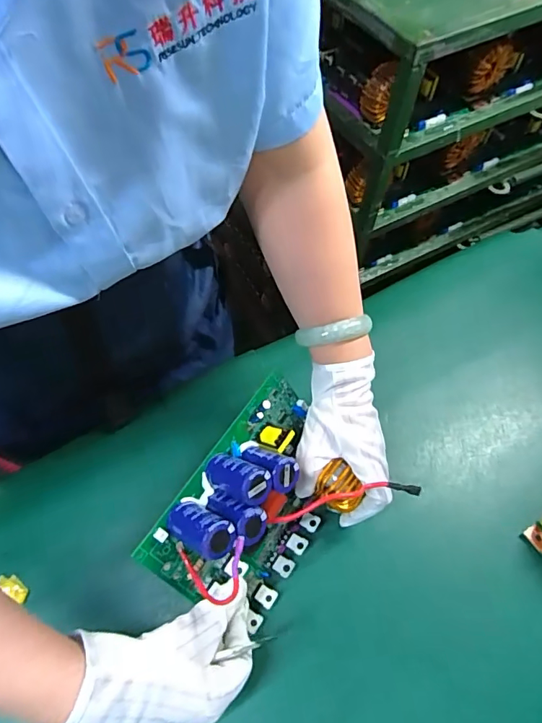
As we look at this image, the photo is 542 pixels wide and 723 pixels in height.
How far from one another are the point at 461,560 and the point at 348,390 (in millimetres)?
208

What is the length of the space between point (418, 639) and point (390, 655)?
1.20 inches

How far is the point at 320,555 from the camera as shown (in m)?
0.459

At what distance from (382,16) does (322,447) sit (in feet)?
1.433

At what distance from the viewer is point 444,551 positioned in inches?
18.15

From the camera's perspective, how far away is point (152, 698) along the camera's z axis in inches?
11.49

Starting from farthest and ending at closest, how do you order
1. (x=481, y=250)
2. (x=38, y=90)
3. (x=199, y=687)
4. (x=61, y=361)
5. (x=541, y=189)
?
(x=541, y=189)
(x=481, y=250)
(x=61, y=361)
(x=199, y=687)
(x=38, y=90)

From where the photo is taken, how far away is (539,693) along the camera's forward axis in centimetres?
41.0

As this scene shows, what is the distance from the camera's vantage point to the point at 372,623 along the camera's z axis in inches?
17.03

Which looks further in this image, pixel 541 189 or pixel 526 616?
pixel 541 189

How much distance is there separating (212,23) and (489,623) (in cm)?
51.1

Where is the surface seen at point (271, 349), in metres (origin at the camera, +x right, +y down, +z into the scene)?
(0.000, -0.013, 0.553)

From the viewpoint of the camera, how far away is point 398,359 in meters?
0.548

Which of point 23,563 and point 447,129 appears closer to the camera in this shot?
point 23,563

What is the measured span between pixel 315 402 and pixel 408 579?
197 millimetres

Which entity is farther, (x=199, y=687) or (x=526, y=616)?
(x=526, y=616)

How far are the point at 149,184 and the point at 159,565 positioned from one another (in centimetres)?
27.8

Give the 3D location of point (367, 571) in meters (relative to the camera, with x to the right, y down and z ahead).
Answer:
(0.094, 0.205, 0.453)

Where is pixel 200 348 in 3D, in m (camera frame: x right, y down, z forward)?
(-0.096, -0.016, 0.638)

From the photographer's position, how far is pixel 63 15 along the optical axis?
21.0 centimetres

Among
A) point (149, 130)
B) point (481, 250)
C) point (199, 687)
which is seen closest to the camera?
point (149, 130)

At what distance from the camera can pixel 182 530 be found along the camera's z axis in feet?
1.160

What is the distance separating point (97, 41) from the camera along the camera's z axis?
8.83 inches
